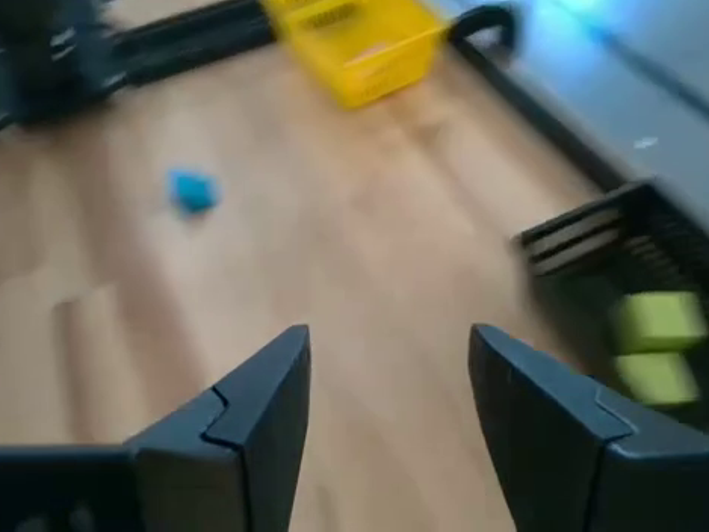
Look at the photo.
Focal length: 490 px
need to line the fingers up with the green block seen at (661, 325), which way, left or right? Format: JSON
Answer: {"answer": "right"}
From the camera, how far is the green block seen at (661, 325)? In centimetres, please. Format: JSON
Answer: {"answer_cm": 28.7}
